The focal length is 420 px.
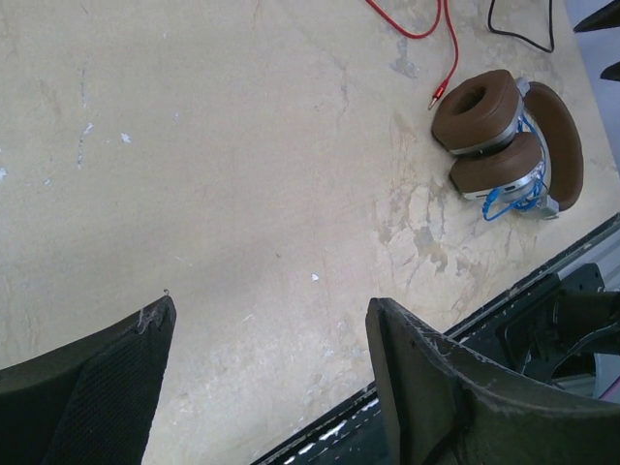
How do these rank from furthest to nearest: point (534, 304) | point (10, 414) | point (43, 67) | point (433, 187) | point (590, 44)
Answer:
1. point (590, 44)
2. point (534, 304)
3. point (433, 187)
4. point (43, 67)
5. point (10, 414)

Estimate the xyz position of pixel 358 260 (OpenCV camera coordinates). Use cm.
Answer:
(4.0, 2.3, 34.5)

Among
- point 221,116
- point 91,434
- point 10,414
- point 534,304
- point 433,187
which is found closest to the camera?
point 10,414

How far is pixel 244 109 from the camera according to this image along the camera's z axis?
0.31 m

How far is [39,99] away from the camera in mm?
243

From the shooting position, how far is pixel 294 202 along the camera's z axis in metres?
0.32

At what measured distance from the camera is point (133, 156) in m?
0.27

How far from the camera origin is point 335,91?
14.07 inches

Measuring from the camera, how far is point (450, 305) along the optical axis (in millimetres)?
392

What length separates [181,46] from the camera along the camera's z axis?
0.29 m

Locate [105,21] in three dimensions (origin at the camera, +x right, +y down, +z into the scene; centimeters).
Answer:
(-13.4, -13.8, 26.8)

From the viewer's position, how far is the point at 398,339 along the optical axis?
0.12m

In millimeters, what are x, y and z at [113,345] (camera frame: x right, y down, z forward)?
(-46, 27, 97)

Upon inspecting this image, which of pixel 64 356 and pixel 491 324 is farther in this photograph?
pixel 491 324

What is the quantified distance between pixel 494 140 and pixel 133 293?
1.045ft

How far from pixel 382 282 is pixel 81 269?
22.7 centimetres

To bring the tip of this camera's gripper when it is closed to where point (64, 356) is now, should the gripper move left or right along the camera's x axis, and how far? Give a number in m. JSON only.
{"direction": "left", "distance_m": 0.042}

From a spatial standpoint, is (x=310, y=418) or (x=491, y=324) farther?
(x=491, y=324)

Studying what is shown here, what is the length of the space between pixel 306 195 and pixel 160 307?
210 millimetres

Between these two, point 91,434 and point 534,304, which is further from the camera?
point 534,304

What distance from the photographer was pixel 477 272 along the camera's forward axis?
0.42m

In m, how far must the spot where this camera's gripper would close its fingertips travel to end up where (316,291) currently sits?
0.17

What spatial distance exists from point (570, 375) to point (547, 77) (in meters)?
0.36

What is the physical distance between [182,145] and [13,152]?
0.321 ft

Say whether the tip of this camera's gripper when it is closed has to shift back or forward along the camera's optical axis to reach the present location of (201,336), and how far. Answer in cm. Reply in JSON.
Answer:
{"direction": "forward", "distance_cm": 12.4}

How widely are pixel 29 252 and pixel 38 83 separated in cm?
10.1

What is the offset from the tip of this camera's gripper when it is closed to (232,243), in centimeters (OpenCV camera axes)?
(-4.4, -1.9, 14.4)
